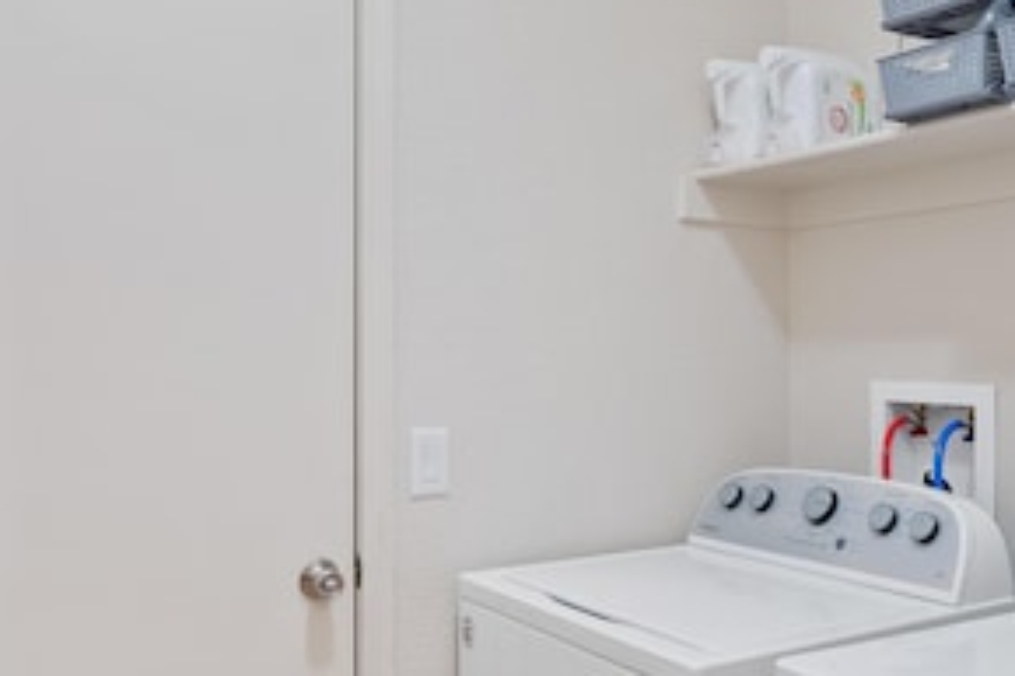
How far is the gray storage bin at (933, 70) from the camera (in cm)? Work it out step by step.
Opposite edges: (880, 94), (1001, 63)
Physical span ≈ 18.5 cm
Span in the image = √((1001 − 880)² + (94 − 63)²) = 125 px
Focal length ≈ 1060 px
Distance from the camera = focal length × physical span ÷ span in the image = 1060 × 18.5 ÷ 125 = 156.9 cm
